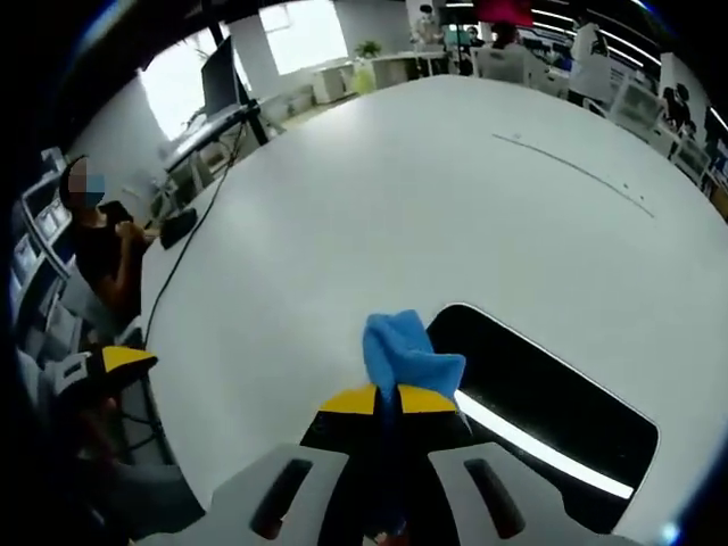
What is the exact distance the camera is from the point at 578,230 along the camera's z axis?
17.2 cm

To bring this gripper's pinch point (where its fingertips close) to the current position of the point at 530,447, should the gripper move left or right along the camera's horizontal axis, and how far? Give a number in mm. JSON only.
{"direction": "right", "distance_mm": 79}

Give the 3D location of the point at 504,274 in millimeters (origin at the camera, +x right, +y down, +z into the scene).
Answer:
(99, -3, 165)

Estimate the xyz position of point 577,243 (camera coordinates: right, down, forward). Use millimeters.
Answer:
(188, -32, 164)

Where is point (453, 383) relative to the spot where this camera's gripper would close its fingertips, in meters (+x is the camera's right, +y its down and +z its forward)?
(0.029, -0.001, -0.017)

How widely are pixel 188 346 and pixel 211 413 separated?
0.083m

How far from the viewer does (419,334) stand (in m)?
0.125

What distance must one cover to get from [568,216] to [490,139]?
184 mm

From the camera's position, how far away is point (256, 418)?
5.46 inches

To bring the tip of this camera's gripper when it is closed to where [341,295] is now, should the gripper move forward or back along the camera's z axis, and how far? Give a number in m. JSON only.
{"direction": "forward", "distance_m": 0.057}

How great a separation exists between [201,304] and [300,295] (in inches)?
5.25

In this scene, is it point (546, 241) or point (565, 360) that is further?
point (546, 241)

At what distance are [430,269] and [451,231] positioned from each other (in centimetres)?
4.4

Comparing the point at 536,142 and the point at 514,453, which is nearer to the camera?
the point at 514,453

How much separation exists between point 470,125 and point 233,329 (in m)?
0.444

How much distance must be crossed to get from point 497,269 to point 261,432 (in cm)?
21.6

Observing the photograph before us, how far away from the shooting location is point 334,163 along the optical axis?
31.4cm

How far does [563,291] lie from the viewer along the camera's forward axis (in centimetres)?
14.5

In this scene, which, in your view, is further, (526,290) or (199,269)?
(199,269)

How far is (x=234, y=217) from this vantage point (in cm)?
29.6

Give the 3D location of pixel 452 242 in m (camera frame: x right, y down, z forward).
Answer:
(0.064, -0.030, 0.192)

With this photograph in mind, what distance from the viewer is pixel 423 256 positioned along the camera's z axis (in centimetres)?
19.0

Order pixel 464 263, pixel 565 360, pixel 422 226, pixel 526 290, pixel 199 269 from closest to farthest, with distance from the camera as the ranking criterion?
pixel 565 360, pixel 526 290, pixel 464 263, pixel 422 226, pixel 199 269

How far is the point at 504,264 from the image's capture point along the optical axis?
0.559ft

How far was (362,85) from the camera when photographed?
2.901m

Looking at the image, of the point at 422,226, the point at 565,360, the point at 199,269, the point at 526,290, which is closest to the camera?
the point at 565,360

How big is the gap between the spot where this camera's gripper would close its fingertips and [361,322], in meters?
0.052
